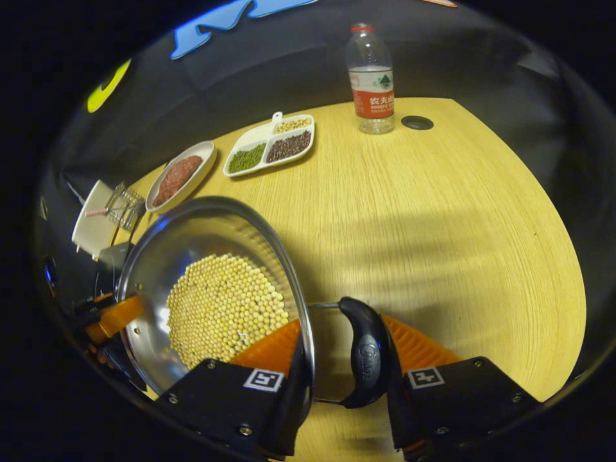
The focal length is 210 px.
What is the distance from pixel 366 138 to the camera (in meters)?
0.28

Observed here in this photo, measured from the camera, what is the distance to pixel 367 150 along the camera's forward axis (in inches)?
10.21

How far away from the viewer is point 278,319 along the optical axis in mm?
173

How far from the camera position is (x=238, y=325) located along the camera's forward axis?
0.18 metres

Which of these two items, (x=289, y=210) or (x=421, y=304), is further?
(x=289, y=210)

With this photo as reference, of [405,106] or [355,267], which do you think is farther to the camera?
[405,106]

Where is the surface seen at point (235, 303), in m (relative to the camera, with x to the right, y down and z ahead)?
(-0.079, 0.085, 0.197)

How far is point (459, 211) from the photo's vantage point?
17.1cm

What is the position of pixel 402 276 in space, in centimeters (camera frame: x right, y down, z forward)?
(8.1, 4.5, 16.1)

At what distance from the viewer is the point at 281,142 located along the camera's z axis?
0.32 m

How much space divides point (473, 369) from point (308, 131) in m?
0.37

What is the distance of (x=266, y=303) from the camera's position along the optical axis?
0.18 meters

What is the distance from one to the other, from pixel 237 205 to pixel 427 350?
18.3 cm

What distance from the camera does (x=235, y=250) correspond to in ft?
0.73

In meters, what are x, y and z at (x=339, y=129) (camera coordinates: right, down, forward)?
(0.046, -0.198, 0.311)

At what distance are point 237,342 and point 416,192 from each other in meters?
0.26

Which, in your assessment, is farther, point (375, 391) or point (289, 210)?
point (289, 210)

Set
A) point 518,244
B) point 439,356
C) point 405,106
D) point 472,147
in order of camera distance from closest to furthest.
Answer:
1. point 439,356
2. point 518,244
3. point 472,147
4. point 405,106

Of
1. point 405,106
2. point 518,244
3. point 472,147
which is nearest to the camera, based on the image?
point 518,244

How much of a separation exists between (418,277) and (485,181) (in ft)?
0.55

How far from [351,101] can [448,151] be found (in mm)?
273

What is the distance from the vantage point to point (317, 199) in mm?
238

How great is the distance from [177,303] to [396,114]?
48.8cm
